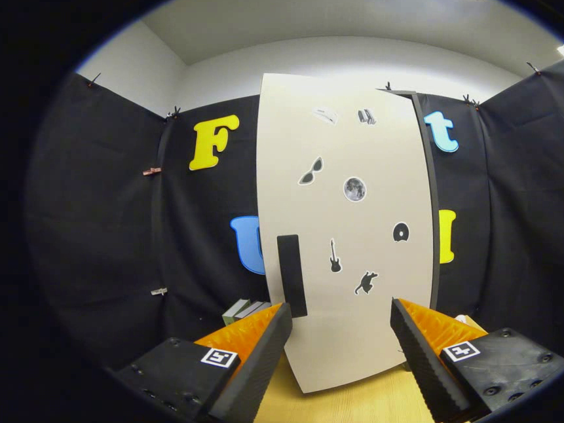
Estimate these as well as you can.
Operator: Compute the depth of the spot at (200,142) in camera coordinates. [cm] No need to be exact. Digits only.
Robot: 98
Operator: camera to the spot at (390,73) distance pls
[cm] No need to be exact. Digits only.
Robot: 82
Operator: Camera distance of the spot at (248,137) (cm)? No need to be exact. Digits only.
Robot: 93
Operator: If you stretched a string from the spot at (443,140) straight to the spot at (200,142), how long would it be (cm)? No need to be exact. Digits only.
Robot: 119
Operator: Estimate the camera's range to the spot at (442,283). [cm] No need to be exact. Digits only.
Robot: 78
Operator: Guess how far the spot at (417,94) is from the lens. [cm] No need to be exact. Digits only.
Robot: 79
